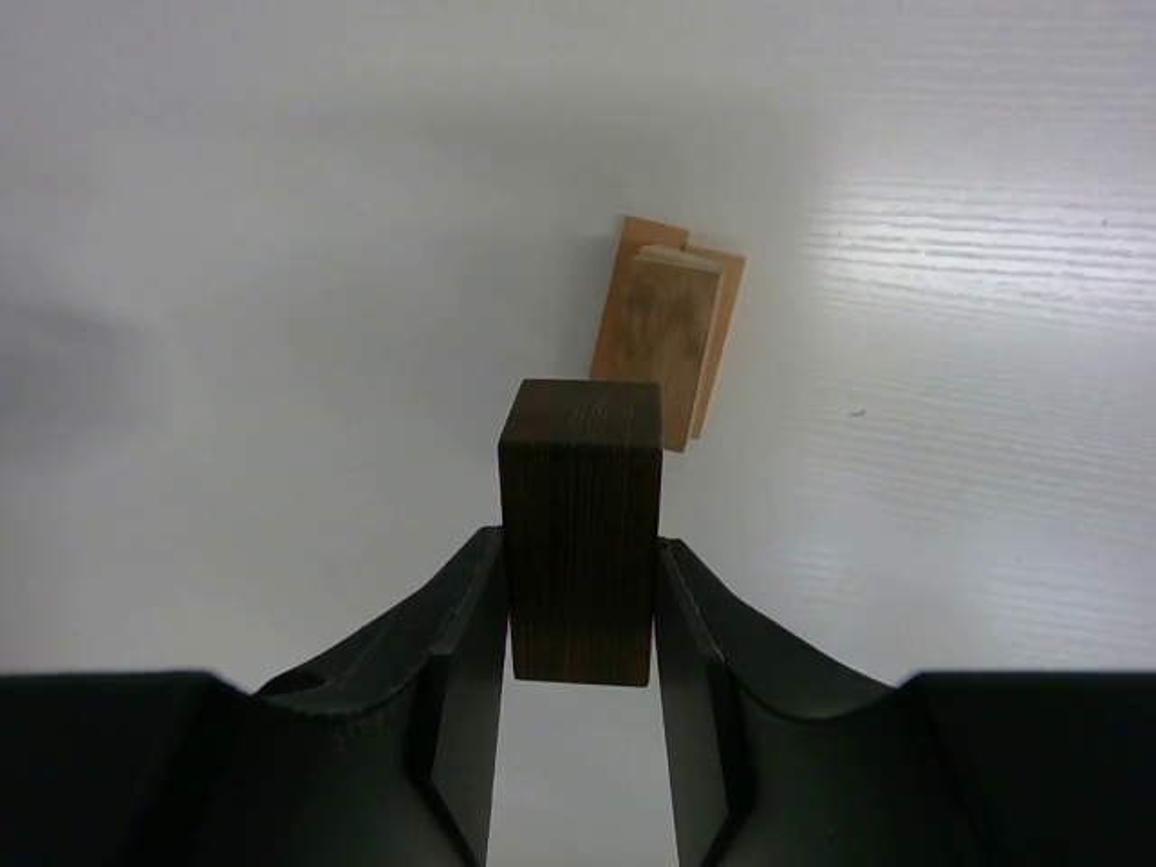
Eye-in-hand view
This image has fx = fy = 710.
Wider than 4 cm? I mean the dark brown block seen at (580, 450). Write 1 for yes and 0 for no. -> 0
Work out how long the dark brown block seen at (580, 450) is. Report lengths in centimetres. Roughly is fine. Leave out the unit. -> 6
